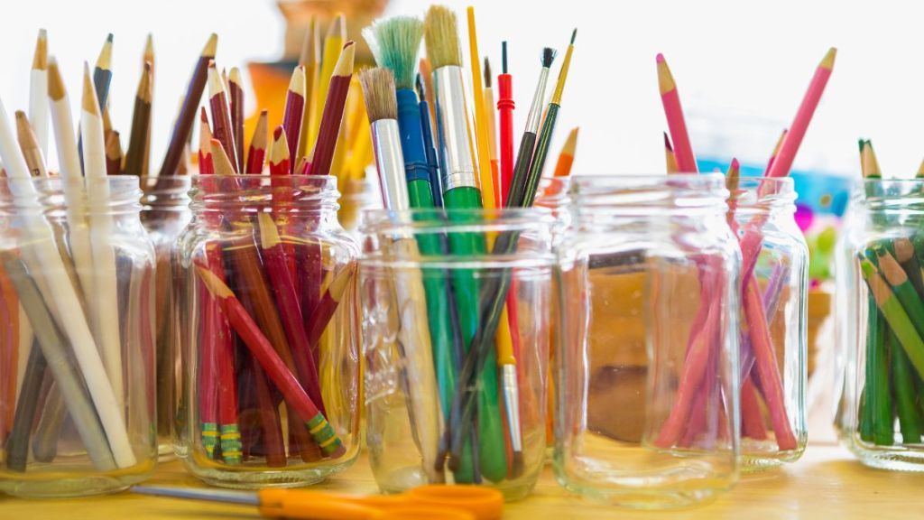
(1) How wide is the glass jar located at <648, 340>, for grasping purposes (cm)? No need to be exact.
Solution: 7
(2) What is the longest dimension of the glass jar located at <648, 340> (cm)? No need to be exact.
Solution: 14
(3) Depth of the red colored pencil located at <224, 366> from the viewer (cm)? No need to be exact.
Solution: 66
